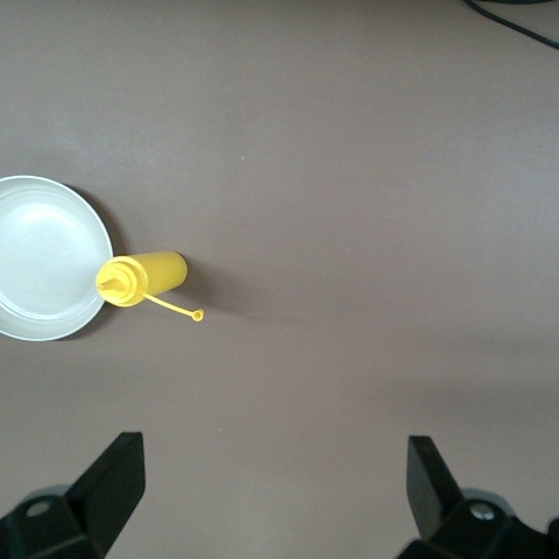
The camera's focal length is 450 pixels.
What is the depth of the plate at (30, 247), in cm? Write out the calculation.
True size ≈ 19.7 cm
Edges: (12, 336), (44, 178)
Size in pixels = √((44 - 12)² + (336 - 178)²) = 161 px
Depth = focal length × true size / size in pixels = 450 × 19.7 / 161 = 55.1 cm
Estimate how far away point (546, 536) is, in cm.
9.9
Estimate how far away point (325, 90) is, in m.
0.527
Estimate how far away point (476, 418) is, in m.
0.574
